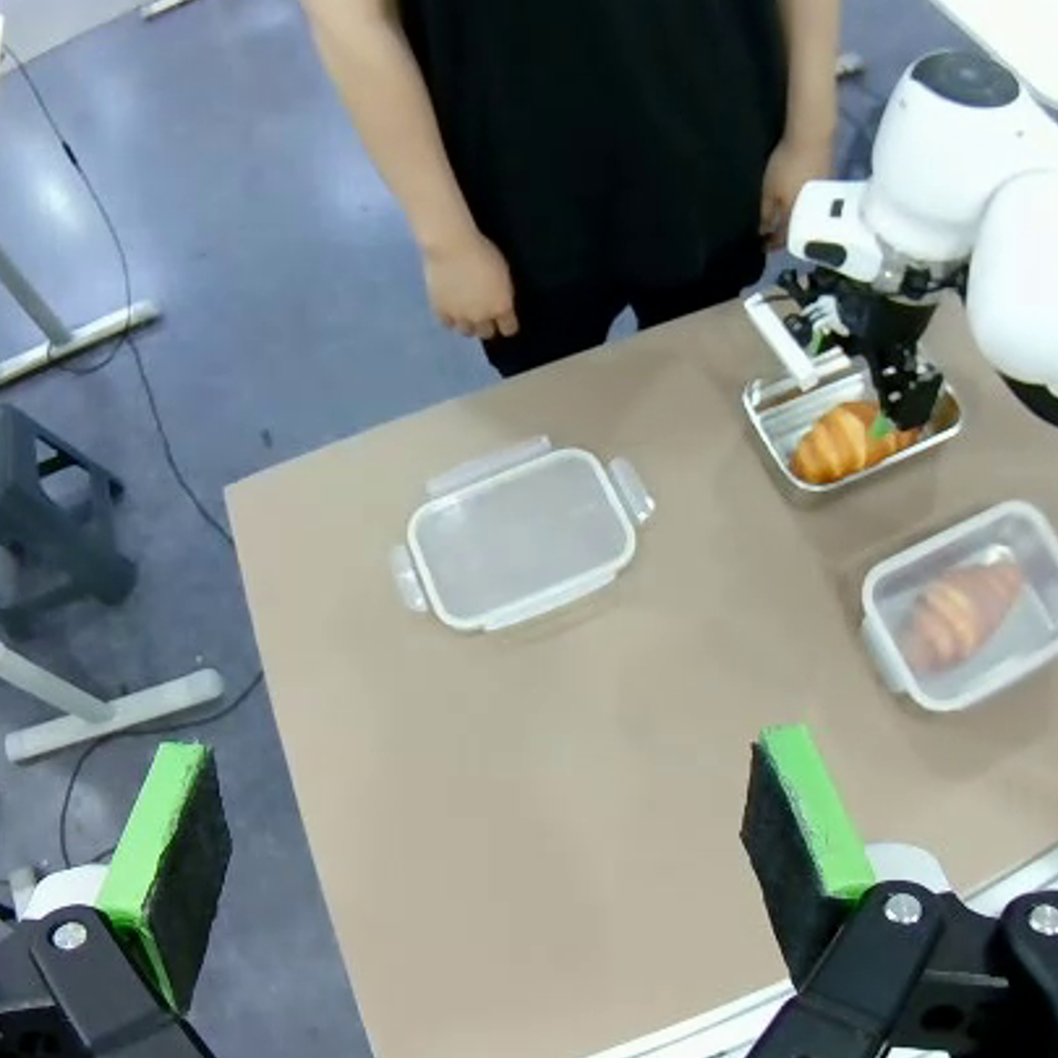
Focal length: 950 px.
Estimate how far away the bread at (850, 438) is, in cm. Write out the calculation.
Real span ≈ 6.0 cm
Edges: (835, 408), (866, 469)
Apparent span = √((866 − 835)² + (469 − 408)²) = 68 px
Depth = focal length × real span / apparent span = 950 × 6.0 / 68 = 83.8 cm
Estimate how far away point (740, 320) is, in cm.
91.2
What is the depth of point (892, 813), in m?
0.681
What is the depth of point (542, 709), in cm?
76.5
